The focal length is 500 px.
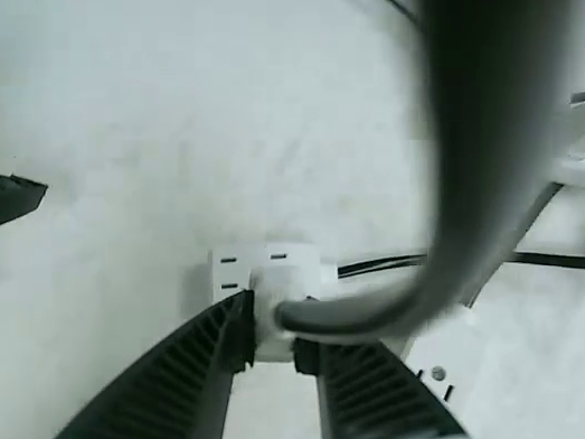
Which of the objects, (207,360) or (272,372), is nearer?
(207,360)

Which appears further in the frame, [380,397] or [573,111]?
[573,111]

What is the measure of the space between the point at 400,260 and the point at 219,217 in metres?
0.089

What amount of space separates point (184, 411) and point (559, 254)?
20.0 centimetres

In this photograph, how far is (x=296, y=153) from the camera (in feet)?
0.852

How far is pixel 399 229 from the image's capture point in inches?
9.40

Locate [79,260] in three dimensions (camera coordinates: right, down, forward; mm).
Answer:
(-101, 19, 241)

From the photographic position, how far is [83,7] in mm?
315

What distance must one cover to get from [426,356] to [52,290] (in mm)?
171

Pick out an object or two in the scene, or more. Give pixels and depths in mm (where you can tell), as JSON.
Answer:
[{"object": "white outlet socket block", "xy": [239, 273], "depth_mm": 233}, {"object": "white two-prong plug", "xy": [282, 310]}]

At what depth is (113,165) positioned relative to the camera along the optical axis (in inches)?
10.33

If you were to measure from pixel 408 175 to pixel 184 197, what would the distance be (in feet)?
0.369

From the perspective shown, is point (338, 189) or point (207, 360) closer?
point (207, 360)

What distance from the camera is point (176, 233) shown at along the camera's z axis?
0.244m

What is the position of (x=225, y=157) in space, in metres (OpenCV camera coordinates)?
(-0.035, -0.032, 0.261)

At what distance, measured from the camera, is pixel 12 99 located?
285 mm

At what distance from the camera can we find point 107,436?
3.15 inches

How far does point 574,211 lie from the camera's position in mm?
238
